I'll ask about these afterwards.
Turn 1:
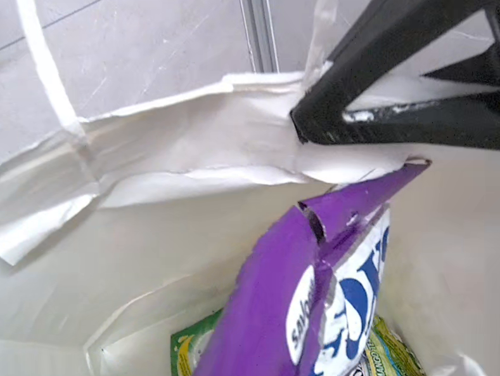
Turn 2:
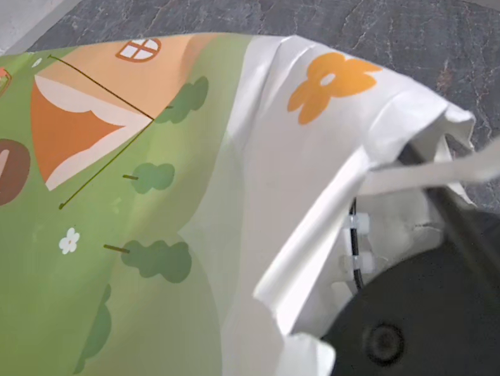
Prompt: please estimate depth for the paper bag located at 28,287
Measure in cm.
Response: 16.0 cm

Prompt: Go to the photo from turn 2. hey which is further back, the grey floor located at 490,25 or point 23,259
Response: the grey floor located at 490,25

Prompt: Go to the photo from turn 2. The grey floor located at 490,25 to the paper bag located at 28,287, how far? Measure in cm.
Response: 44.3 cm

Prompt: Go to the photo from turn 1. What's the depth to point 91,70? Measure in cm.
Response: 52.6 cm

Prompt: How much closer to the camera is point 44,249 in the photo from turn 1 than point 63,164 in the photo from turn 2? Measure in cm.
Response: 2.3 cm

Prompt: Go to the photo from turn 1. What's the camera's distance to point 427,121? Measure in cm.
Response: 12.5 cm

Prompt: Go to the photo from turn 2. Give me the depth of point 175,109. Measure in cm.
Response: 15.7 cm

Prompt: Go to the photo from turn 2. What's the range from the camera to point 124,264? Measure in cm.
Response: 14.8 cm

